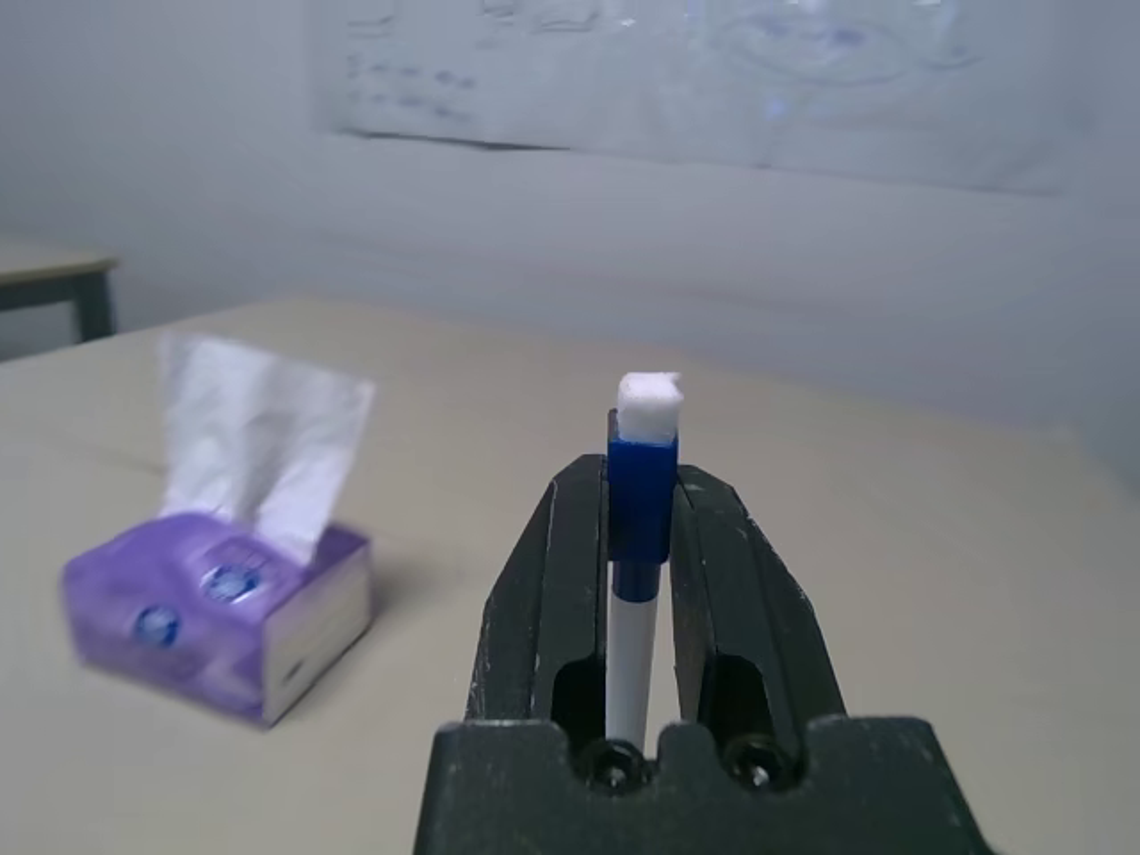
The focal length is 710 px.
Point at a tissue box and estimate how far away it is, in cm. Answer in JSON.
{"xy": [187, 606], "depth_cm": 33.7}
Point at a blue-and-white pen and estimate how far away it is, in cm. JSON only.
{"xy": [643, 440], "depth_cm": 11.8}
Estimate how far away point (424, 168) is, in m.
1.496
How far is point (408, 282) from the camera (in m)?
1.595
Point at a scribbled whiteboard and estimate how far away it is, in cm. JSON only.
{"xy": [900, 89], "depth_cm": 121.7}
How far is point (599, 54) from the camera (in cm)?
132.9
